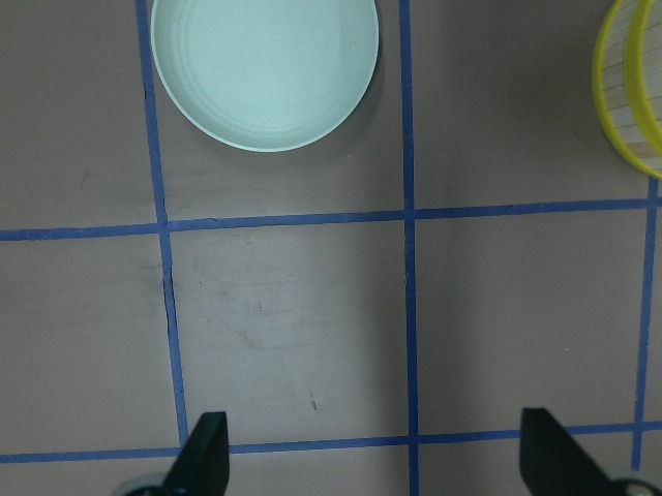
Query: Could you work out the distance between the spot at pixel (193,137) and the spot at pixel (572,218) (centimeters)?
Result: 37.8 centimeters
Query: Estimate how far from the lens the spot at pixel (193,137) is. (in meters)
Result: 0.456 meters
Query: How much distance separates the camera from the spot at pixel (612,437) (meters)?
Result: 0.510 meters
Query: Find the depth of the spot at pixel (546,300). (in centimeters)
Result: 48.6 centimeters
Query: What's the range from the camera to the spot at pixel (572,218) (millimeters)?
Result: 474 millimeters
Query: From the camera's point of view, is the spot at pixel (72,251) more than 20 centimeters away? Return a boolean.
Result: True
